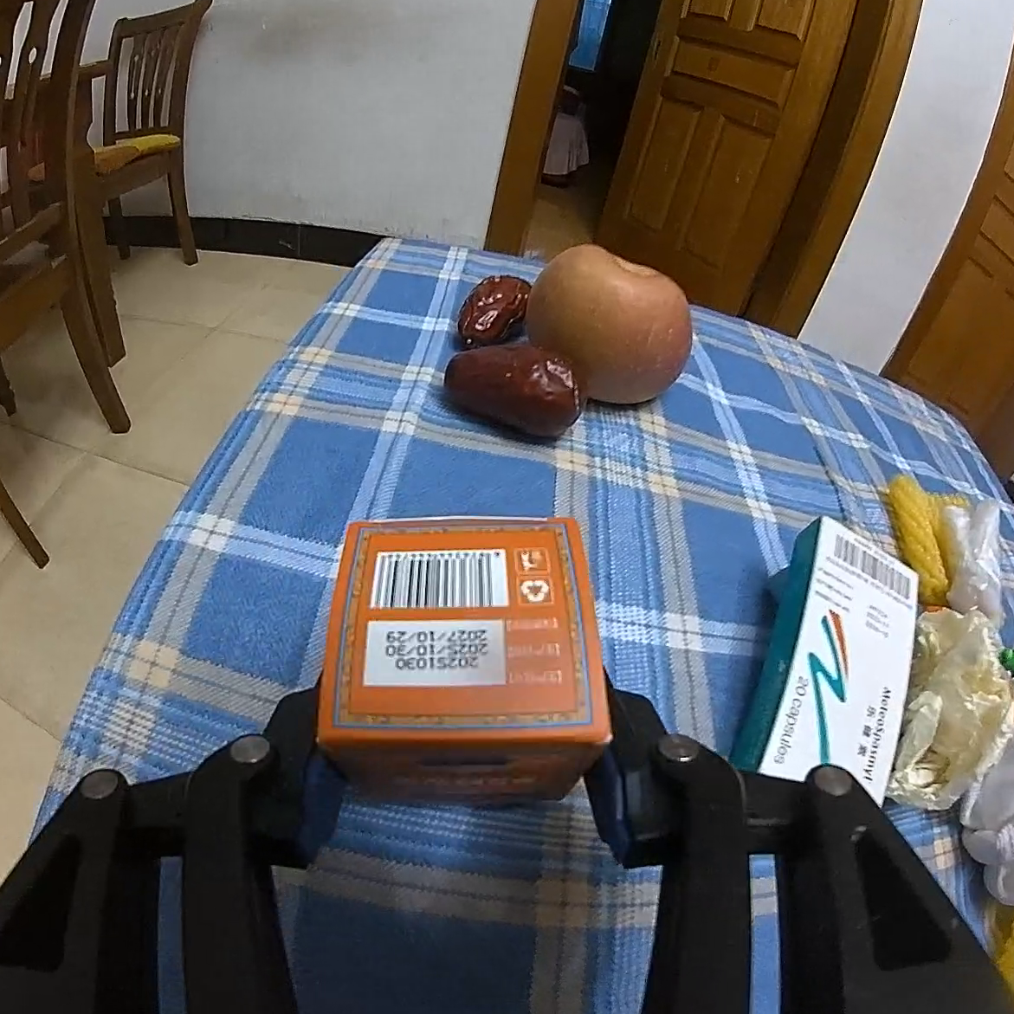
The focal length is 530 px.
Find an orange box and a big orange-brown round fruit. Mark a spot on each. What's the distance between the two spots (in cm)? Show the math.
Orange box: pixel (461, 682), depth ≈ 7.8 cm
Big orange-brown round fruit: pixel (610, 315), depth ≈ 19.3 cm
Gap across the image ≈ 11.6 cm
Depth gap = 19.3 - 7.8 = 11.5 cm
Distance = √(gap across the image² + depth gap²) = √(11.6² + 11.5²) = 16.3 cm
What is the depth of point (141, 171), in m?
1.017
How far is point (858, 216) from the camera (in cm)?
101.5
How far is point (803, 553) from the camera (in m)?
0.150
